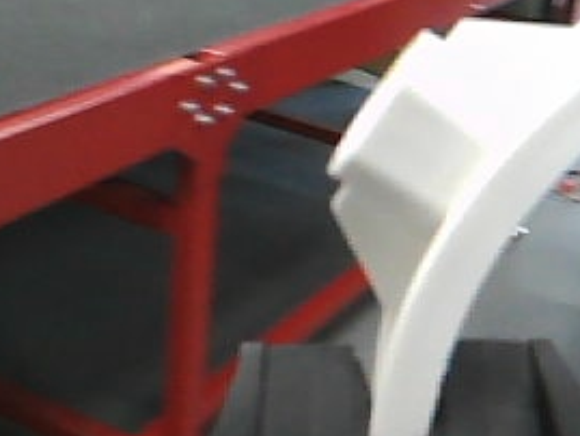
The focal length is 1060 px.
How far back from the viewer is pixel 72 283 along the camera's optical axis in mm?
2288

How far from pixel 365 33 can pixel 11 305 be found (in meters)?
0.980

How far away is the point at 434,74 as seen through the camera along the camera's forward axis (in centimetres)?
10.8

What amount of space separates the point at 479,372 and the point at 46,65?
119.9 cm

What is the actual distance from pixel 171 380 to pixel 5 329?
67.8cm

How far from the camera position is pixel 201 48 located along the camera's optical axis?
53.47 inches

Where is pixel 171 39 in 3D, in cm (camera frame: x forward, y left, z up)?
(137.4, 15.3, 22.9)

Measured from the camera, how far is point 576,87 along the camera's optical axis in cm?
9.1

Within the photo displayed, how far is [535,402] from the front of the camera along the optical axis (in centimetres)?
9.8

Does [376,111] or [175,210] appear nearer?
[376,111]

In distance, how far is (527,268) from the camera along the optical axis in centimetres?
241.4

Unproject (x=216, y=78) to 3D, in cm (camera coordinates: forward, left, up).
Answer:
(132.9, 9.3, 17.3)

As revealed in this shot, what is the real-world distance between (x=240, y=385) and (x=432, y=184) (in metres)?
0.026

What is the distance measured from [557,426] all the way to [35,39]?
1311 mm

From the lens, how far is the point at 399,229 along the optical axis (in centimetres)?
10.8

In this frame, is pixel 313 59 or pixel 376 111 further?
pixel 313 59

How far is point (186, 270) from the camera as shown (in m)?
1.449

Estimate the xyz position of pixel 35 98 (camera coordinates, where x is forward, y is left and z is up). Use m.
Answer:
(1.152, 0.268, 0.128)

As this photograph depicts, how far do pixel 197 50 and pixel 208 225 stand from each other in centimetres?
23.5

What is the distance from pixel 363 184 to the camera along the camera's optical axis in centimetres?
11.0
